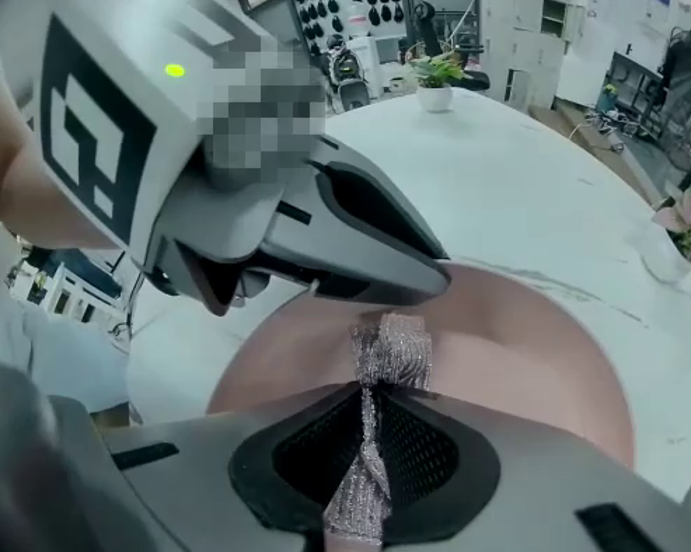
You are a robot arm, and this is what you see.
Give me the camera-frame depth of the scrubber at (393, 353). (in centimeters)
9
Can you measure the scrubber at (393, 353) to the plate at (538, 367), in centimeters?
10
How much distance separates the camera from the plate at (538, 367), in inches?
4
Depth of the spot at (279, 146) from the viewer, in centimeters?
8
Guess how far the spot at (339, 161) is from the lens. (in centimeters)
12
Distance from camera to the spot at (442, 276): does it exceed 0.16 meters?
no
